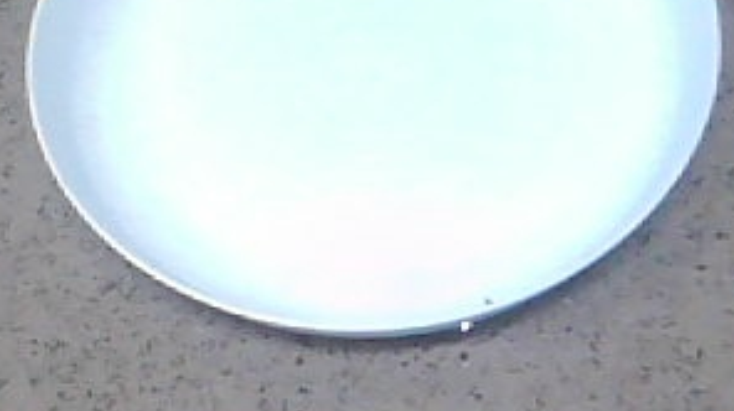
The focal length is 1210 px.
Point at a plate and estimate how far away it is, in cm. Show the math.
Position in the image: (370, 63)
Edge pixels: (28, 70), (717, 70)
Size in pixels = 717 - 28 = 689 px
Actual size ~ 18.1 cm
Depth = focal length * actual size / size in pixels = 1210 * 18.1 / 689 = 31.8 cm
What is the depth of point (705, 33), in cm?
32.0
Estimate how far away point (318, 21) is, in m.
0.356
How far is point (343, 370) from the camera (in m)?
0.302
